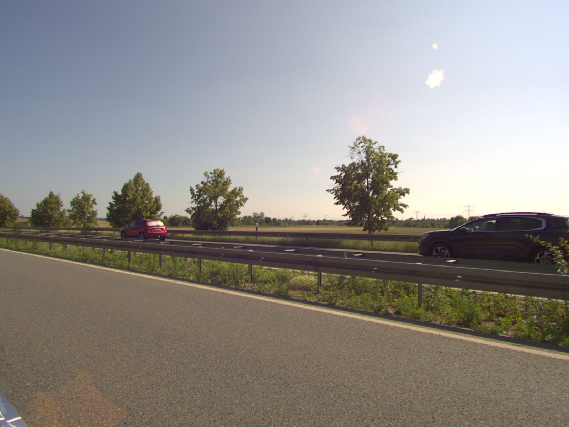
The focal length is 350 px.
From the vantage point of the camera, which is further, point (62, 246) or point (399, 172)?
point (399, 172)

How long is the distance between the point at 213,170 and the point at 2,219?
235ft

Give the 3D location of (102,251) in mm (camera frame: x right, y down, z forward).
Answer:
(-8036, 1622, 15255)

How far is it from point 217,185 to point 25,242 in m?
16.2

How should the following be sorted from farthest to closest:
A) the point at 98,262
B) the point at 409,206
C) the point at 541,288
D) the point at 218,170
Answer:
the point at 218,170, the point at 409,206, the point at 98,262, the point at 541,288

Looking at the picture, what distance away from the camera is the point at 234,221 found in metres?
31.7

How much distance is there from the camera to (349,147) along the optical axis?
23001 mm

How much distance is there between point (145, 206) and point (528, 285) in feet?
131

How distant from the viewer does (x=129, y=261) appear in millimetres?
12382

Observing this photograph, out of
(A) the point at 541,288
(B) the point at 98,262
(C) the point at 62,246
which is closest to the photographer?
(A) the point at 541,288

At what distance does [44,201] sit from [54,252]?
173 feet

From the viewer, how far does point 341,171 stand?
73.4 feet

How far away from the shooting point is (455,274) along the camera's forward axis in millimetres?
5500

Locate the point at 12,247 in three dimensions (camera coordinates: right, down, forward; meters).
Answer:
(-15.25, 1.86, 19.14)

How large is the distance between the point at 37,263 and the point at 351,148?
59.3 feet

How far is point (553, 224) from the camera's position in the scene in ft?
34.4

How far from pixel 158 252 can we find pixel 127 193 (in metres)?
32.4

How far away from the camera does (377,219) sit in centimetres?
2142

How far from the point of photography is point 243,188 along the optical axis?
107 ft

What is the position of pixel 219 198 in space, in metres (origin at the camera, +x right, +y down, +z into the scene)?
(-5.97, -1.33, 32.51)

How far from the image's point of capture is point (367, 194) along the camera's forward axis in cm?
2141

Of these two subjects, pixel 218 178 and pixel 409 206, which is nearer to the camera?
pixel 409 206
